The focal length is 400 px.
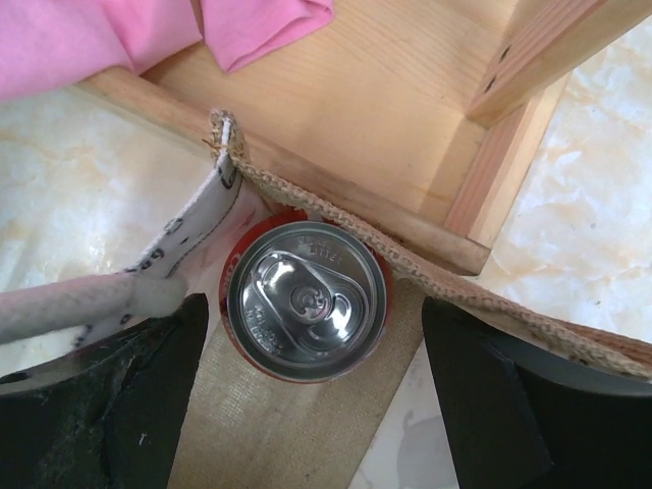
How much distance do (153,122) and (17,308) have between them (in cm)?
15.2

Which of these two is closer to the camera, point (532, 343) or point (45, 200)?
point (532, 343)

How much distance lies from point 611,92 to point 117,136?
0.327 m

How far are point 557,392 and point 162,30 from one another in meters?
0.234

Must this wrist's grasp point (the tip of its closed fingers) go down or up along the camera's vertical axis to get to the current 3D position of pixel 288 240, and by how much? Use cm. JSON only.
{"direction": "up", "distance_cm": 2.3}

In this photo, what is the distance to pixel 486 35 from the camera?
0.258m

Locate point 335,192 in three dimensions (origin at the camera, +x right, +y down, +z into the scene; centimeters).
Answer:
(0.5, -2.8, 20.0)

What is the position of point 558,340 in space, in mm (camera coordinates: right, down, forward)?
(58, 23, 99)

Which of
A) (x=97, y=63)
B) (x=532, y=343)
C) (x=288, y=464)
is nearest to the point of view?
(x=532, y=343)

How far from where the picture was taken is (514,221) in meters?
0.262

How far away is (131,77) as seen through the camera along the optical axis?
0.639 feet

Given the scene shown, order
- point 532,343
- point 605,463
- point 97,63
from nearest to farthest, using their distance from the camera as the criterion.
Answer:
point 605,463 → point 532,343 → point 97,63

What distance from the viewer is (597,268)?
0.265m

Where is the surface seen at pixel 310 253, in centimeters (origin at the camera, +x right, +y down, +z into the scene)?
(-0.5, 0.2, 13.6)

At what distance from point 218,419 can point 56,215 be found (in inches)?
6.25

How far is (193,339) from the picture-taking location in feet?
0.432

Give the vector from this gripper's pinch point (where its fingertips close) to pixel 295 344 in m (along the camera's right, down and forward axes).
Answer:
(-0.006, 0.012, -0.015)

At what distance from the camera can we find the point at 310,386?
0.246 meters

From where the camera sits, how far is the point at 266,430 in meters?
0.244

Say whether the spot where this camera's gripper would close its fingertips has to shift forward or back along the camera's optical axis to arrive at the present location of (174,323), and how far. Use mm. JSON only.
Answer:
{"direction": "back", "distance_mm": 32}

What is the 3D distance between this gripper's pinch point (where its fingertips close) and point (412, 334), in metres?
0.125

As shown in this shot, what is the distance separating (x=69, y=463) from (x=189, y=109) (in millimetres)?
167

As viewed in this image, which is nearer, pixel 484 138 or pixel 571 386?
pixel 571 386

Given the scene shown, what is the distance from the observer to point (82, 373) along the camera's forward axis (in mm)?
77

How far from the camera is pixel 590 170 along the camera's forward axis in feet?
0.875

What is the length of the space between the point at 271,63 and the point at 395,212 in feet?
0.416

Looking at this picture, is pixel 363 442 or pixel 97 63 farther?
pixel 363 442
